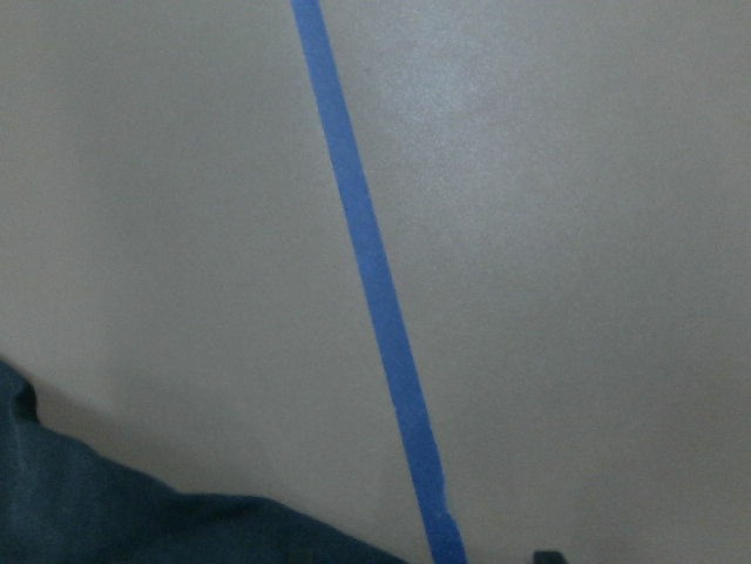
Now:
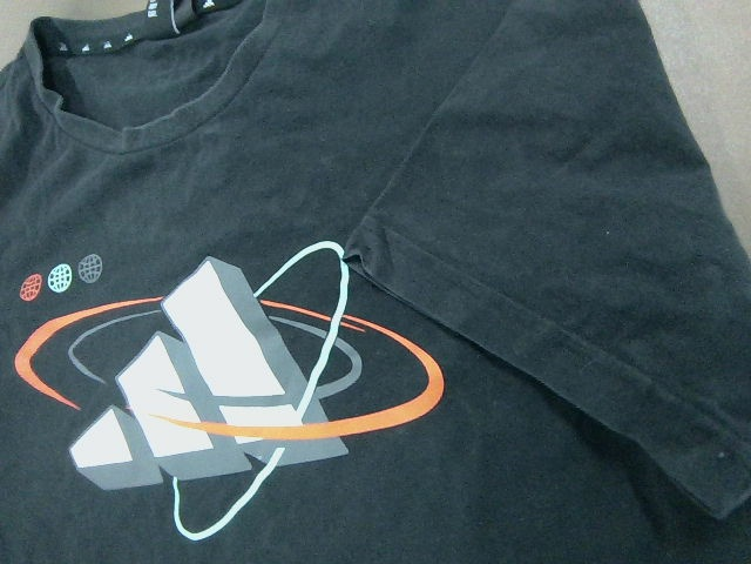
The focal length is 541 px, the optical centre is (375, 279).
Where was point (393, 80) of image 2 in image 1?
out of view
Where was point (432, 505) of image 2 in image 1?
out of view
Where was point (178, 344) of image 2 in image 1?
out of view
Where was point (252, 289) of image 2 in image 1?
out of view
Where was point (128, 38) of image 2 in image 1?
out of view
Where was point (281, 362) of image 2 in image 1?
out of view
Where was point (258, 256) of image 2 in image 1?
out of view
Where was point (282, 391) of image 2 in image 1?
out of view
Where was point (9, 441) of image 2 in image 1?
out of view
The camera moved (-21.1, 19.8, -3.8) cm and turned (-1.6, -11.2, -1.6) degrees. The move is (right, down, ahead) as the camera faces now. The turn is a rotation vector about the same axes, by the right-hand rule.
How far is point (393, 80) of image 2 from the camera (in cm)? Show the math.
Same point in image 1: out of view, so can't triangulate
Depth ~ 27.7 cm
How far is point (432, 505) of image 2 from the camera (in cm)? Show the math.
Same point in image 1: out of view, so can't triangulate
Depth ~ 23.6 cm
